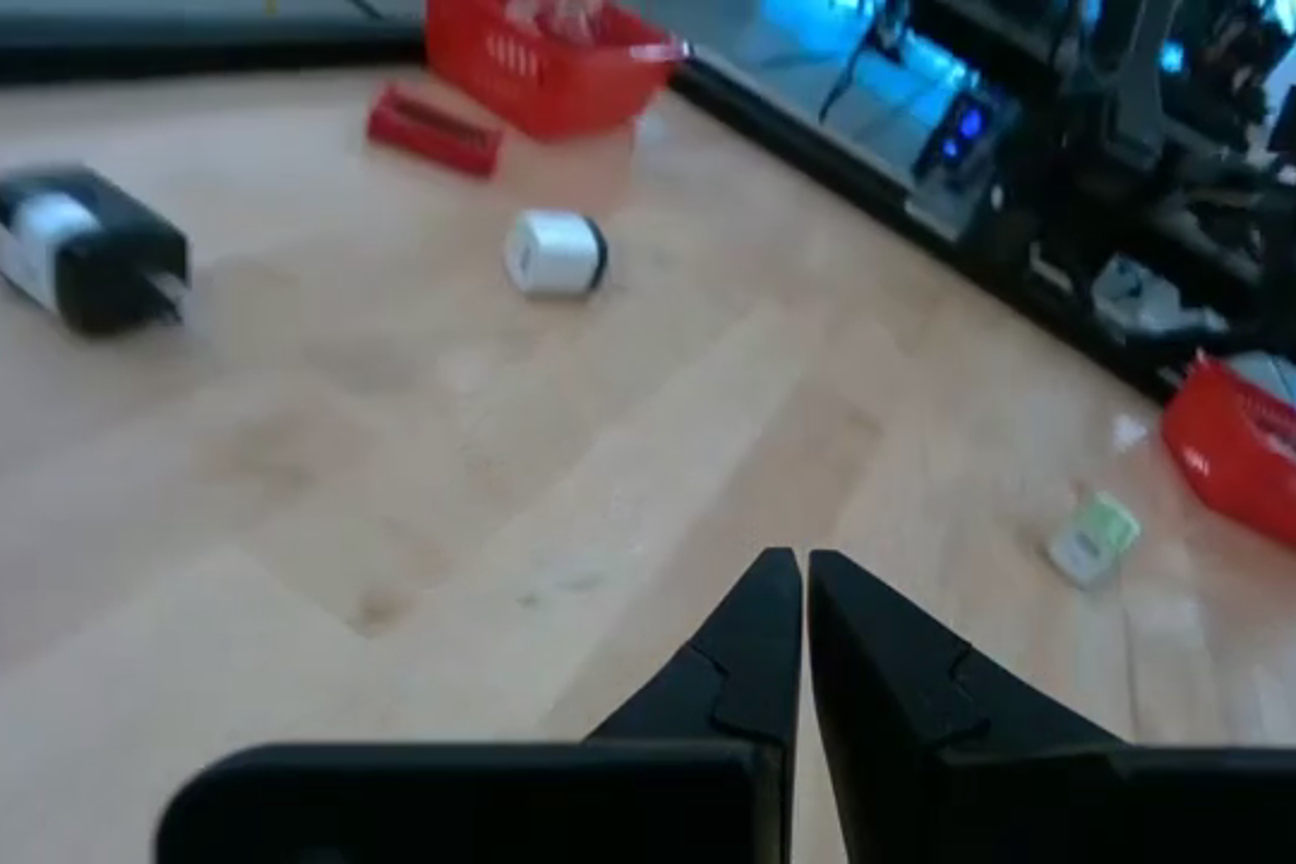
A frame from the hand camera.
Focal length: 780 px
is the black adapter left or right of the white charger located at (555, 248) in this picture?
left
Taking the black adapter as the reference, is the white charger closer or farther from the camera's point of view?
farther
Estimate the width of the white charger: is it below 20 mm? True or false?
false
